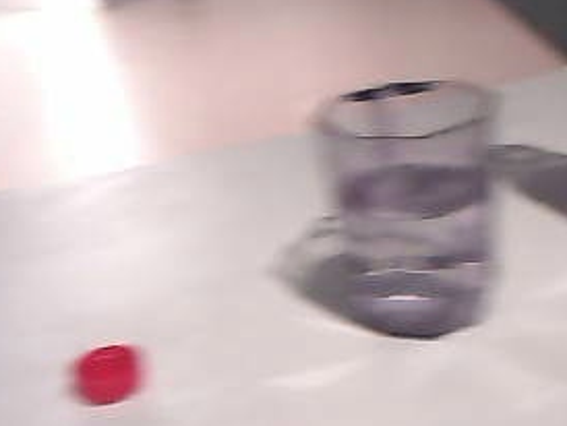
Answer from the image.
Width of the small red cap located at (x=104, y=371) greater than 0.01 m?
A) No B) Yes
B)
